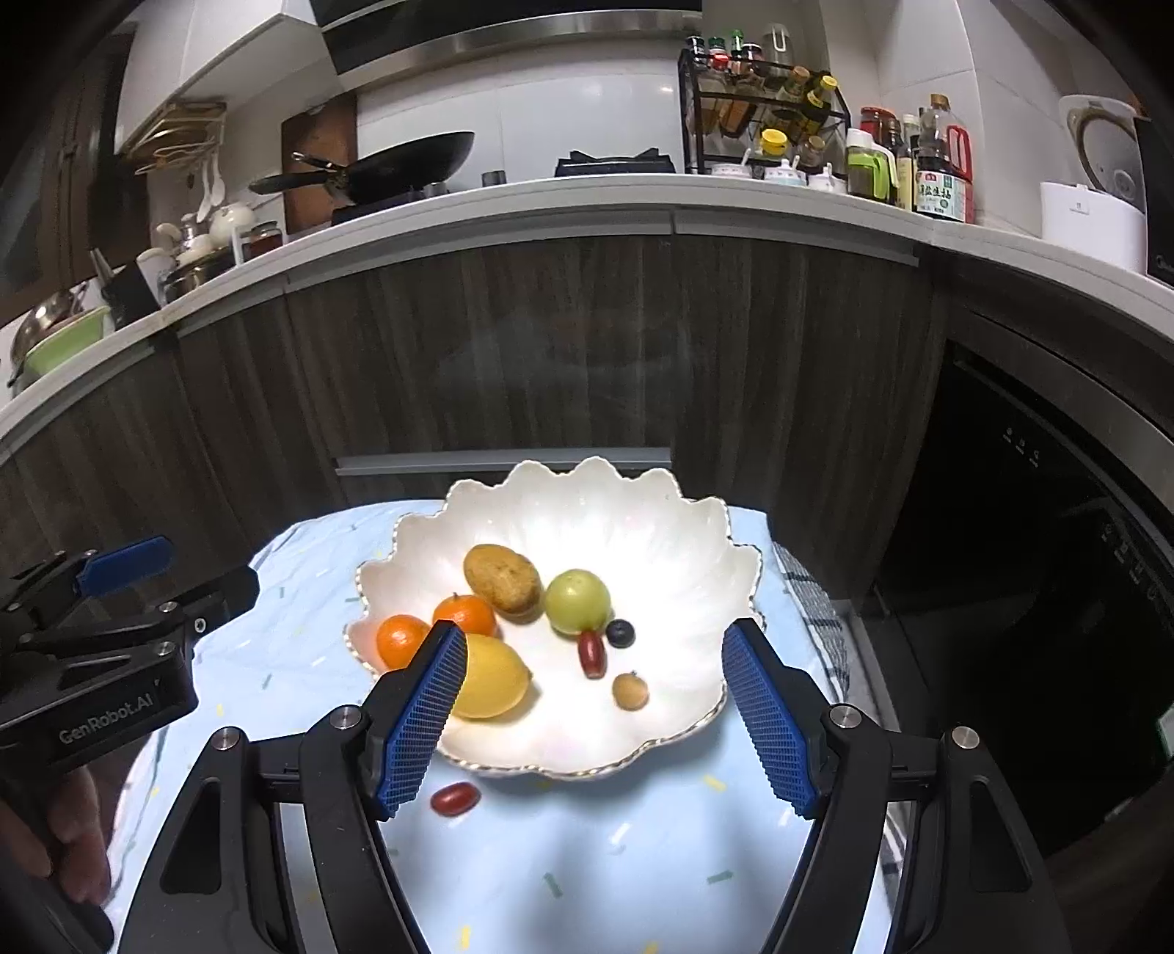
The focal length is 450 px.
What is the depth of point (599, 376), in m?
0.599
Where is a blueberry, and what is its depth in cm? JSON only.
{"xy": [621, 632], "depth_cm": 30.9}
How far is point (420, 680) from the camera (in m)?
0.085
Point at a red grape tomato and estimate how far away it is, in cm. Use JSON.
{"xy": [591, 654], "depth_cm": 29.0}
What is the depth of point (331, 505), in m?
0.770
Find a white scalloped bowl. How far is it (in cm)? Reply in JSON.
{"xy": [661, 529], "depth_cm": 37.0}
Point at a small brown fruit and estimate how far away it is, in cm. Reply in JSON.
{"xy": [629, 690], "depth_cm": 26.4}
